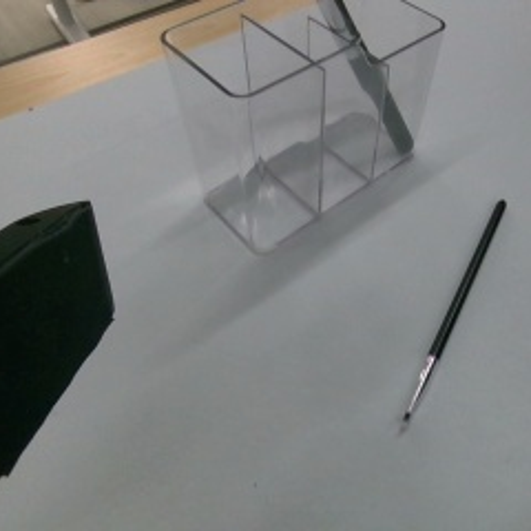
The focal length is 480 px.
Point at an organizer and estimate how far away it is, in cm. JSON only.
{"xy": [304, 71], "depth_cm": 18.9}
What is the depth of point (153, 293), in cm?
24.7
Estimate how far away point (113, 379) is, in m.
0.220
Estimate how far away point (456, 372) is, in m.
0.224
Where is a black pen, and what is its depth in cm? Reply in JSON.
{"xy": [465, 282], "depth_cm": 24.9}
